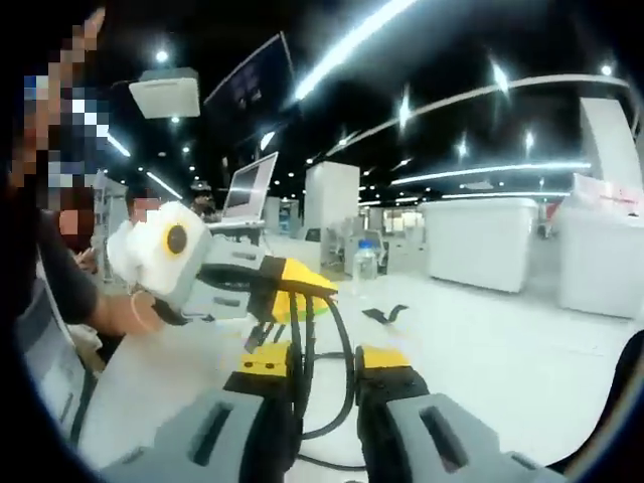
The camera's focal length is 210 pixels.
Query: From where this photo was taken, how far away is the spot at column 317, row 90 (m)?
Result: 2.525 meters.
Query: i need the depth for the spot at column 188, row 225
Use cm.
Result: 15.1 centimeters.
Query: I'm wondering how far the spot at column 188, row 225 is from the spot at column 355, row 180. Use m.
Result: 5.448 meters.
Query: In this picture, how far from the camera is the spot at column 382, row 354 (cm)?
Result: 8.8 centimeters.
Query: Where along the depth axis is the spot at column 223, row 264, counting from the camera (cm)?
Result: 17.6 centimeters.
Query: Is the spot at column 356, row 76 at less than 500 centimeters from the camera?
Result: Yes.
